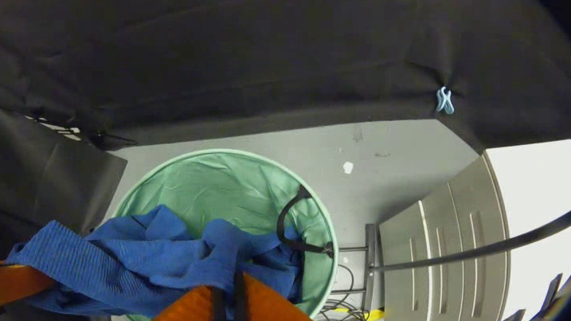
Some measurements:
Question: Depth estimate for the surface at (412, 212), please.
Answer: Approximately 584 millimeters.

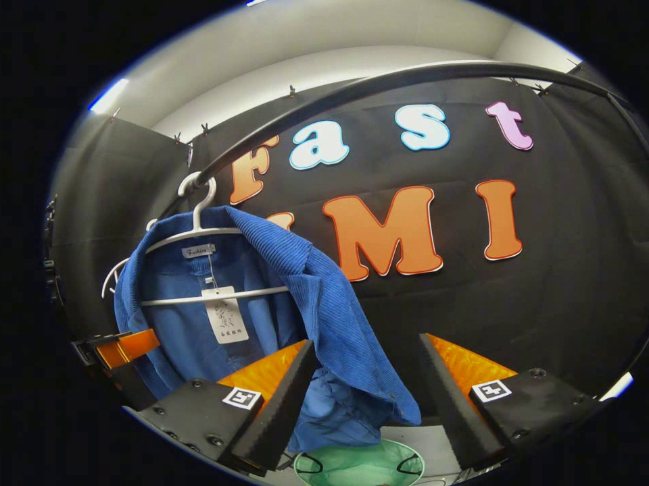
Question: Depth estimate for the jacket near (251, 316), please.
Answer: Approximately 272 millimeters.

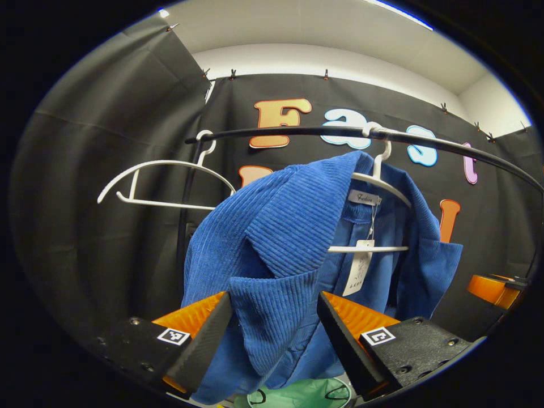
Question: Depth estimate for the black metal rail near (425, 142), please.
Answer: Approximately 164 millimeters.

